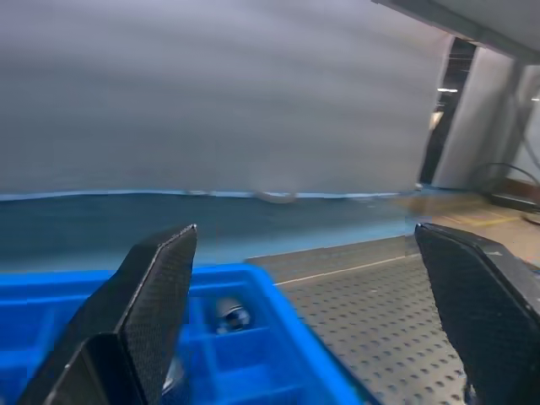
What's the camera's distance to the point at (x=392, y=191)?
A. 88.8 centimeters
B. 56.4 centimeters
A.
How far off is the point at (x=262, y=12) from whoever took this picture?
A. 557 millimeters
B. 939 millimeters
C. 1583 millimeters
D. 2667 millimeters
A.
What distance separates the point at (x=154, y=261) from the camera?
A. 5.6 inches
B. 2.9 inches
B.
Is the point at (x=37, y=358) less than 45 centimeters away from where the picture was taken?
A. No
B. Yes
B.
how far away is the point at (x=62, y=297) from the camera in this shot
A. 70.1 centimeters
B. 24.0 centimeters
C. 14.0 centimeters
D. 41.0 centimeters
B.
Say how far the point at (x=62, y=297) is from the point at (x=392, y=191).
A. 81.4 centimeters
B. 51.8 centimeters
A.
